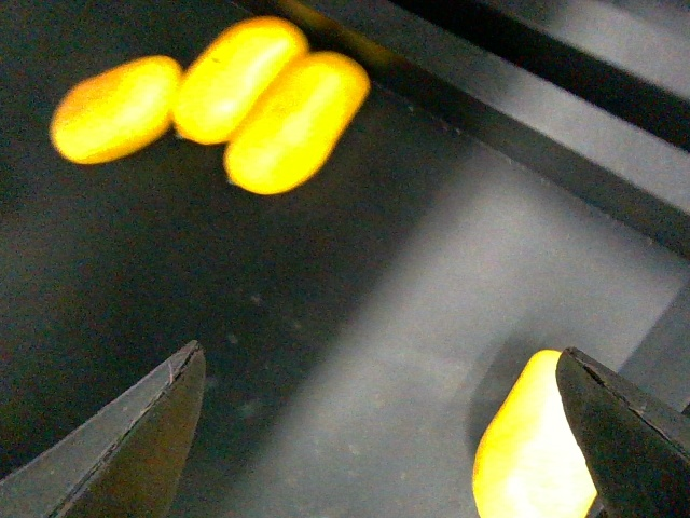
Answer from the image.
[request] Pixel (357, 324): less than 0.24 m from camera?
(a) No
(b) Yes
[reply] (a) No
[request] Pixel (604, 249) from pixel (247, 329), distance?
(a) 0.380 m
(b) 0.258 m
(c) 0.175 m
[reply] (b) 0.258 m
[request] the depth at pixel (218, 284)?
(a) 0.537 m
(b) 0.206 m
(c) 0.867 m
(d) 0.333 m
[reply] (d) 0.333 m
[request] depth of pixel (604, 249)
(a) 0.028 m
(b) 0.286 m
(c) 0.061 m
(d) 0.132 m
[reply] (b) 0.286 m
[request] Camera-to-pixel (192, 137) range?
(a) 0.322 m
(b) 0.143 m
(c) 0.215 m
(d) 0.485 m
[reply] (a) 0.322 m
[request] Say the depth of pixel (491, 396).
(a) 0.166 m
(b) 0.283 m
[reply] (b) 0.283 m
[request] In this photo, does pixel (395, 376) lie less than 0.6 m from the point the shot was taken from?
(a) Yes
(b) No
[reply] (a) Yes
